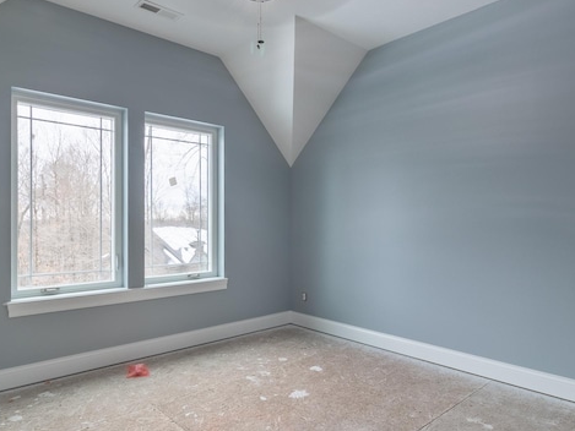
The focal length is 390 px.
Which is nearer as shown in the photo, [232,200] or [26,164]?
[26,164]

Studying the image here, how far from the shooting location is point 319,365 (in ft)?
10.6

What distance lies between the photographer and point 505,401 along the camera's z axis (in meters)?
2.70

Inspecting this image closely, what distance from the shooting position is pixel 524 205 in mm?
2953

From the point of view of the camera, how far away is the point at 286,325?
4.41 metres

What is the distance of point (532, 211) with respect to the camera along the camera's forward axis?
2.92 m

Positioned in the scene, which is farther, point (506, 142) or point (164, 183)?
point (164, 183)

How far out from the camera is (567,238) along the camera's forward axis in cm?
278

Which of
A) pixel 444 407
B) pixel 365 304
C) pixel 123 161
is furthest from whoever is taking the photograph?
pixel 365 304

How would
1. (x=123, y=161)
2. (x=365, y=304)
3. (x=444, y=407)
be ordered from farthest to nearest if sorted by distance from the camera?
(x=365, y=304)
(x=123, y=161)
(x=444, y=407)

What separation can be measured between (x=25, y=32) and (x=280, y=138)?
8.06 feet

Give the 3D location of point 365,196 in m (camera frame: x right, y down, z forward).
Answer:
(0.75, -0.19, 3.84)

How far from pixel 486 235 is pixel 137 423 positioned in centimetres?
278

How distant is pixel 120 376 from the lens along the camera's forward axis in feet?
9.36

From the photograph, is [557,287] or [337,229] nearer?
[557,287]

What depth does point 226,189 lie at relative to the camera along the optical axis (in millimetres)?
3919

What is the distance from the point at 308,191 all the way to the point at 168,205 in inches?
60.9

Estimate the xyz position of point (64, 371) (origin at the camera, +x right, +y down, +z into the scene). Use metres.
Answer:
(-1.69, 1.18, 2.80)

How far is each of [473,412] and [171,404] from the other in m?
1.92

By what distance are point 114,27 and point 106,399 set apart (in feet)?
9.44

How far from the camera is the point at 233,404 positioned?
8.17ft

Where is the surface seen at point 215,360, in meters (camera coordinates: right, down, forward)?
(-0.62, 1.24, 3.25)

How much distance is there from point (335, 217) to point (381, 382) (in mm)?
1679
